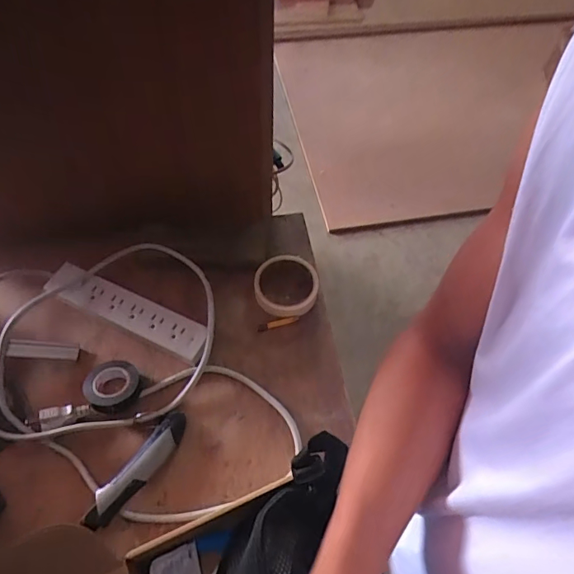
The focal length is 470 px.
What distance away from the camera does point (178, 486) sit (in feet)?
1.735

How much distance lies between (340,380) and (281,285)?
0.165m

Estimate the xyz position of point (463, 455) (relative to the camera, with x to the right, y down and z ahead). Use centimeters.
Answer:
(13.3, 12.8, 35.5)

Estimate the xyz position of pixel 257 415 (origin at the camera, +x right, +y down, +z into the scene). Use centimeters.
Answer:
(-3.6, 15.8, 57.7)

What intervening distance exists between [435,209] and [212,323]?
5.965 ft

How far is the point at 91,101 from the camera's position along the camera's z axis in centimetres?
51.2

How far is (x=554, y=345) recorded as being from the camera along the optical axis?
248 mm

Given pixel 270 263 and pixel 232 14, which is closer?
pixel 232 14

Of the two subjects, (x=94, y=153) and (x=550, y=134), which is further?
(x=94, y=153)

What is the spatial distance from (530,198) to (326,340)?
1.327ft

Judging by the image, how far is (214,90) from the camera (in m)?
0.579

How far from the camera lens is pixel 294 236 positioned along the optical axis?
2.358 feet

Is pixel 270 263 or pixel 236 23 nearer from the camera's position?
pixel 236 23

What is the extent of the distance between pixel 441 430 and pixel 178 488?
311mm

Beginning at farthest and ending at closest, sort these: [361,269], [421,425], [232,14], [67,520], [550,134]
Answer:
[361,269] > [67,520] > [232,14] > [421,425] > [550,134]

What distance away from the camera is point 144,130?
24.90 inches

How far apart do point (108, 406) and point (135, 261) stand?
8.54 inches

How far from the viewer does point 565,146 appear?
0.241 meters

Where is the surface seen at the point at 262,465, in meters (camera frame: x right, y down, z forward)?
(-0.028, 0.207, 0.542)

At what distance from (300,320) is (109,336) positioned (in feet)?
0.840

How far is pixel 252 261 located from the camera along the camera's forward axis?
26.39 inches

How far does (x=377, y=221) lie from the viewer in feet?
6.433

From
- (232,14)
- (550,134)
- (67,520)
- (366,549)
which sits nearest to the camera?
(550,134)
